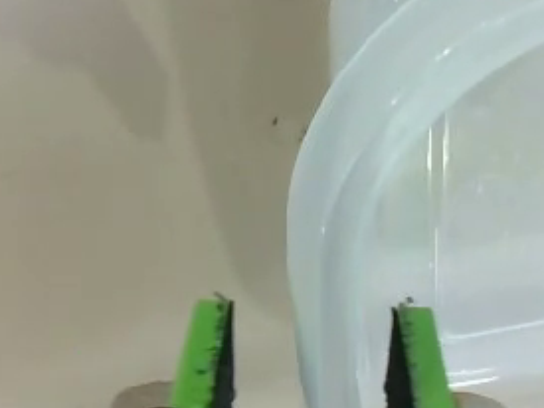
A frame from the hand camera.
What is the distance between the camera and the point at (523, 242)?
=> 0.215 m.
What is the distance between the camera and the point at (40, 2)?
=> 0.160 m.
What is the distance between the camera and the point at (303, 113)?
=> 0.184 m.
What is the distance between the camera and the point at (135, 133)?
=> 0.183 m.
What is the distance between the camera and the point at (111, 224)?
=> 0.197 m.
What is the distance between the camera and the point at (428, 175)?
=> 0.197 m.
